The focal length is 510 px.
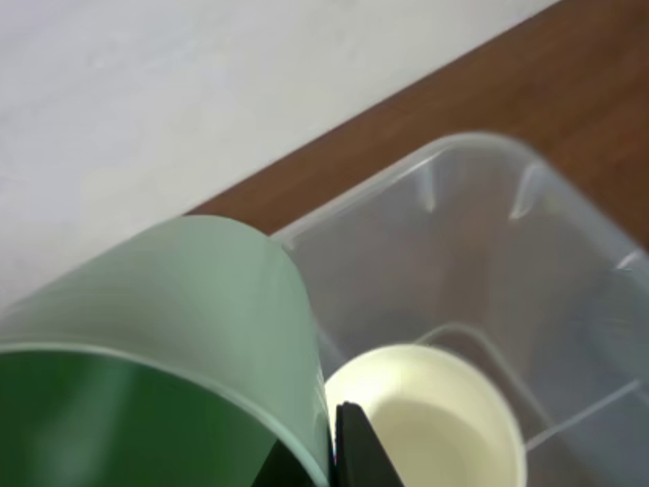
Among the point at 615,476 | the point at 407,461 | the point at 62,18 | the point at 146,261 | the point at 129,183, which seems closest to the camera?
the point at 146,261

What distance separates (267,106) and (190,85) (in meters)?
0.06

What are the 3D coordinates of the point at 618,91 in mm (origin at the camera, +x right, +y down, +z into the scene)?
(208, -107, 357)

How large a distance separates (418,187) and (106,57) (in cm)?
18.9

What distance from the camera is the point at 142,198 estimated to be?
13.69 inches

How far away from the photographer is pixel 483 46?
15.99 inches

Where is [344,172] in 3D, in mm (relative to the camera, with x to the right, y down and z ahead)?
(15, -51, 368)

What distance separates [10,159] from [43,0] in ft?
0.30

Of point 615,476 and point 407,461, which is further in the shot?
point 615,476

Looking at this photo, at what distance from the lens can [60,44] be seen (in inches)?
10.11

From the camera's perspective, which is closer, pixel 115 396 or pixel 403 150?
pixel 115 396

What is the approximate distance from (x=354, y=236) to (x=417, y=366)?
5.4cm

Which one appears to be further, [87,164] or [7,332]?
[87,164]

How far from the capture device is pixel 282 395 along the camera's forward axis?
0.08m

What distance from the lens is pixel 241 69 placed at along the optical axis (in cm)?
31.7

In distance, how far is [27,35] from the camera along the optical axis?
0.809ft

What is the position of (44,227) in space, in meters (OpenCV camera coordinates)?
(-0.177, -0.010, 0.324)

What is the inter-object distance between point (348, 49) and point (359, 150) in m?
0.07

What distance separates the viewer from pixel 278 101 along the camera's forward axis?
34.8 cm

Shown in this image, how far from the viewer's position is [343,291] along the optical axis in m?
0.21

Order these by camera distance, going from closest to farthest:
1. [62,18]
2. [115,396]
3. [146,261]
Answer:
[146,261] < [115,396] < [62,18]

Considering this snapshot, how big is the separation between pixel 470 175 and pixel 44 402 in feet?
0.50

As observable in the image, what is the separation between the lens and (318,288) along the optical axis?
19.9 cm
